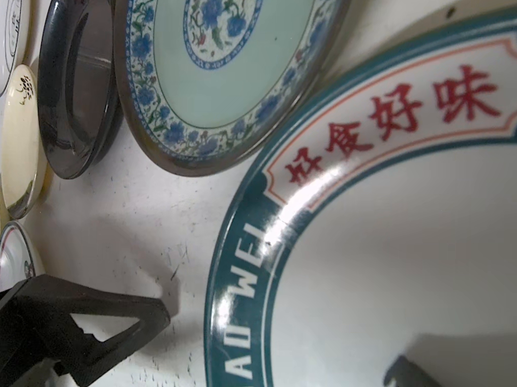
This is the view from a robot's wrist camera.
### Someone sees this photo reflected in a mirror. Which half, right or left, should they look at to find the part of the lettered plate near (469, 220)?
left

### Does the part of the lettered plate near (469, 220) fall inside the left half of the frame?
no

